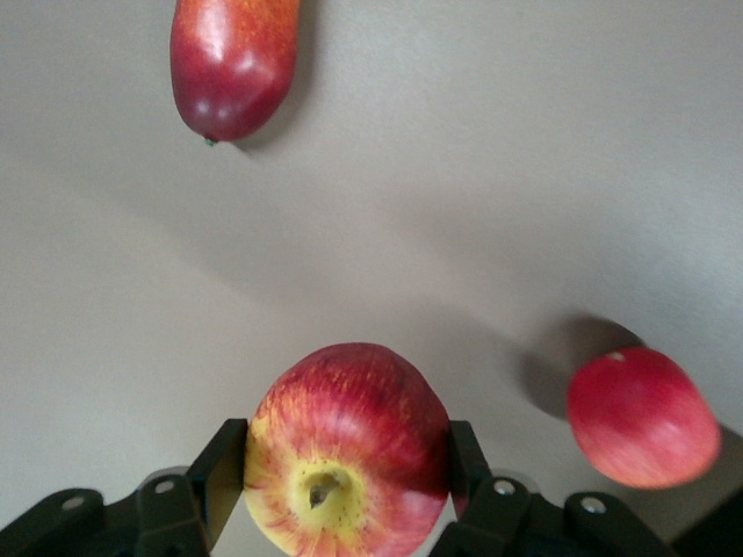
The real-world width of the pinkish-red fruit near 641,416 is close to 69 millimetres.
